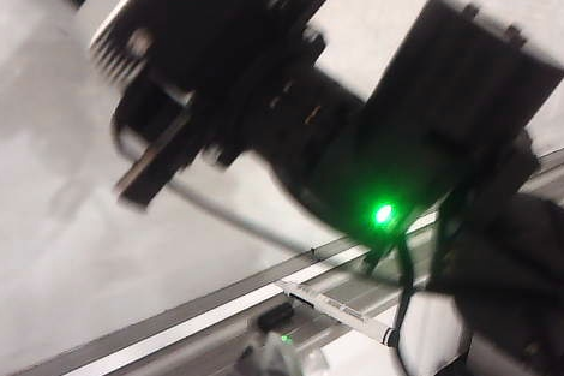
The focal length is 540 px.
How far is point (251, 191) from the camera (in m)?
0.46
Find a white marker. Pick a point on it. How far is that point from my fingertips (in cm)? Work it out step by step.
Where the fingertips would meet: at (258, 364), depth ≈ 9.5 cm
White marker: at (361, 323), depth ≈ 46.7 cm
Ahead = object depth - fingertip depth = 46.7 - 9.5 = 37.2 cm
Right of the fingertips ≈ 5.2 cm
Down from the fingertips ≈ 11.5 cm
Straight-line distance = √(ahead² + right² + down²) = √(37.2² + 5.2² + 11.5²) = 39.3 cm
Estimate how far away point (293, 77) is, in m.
0.25
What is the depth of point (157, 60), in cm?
20.4
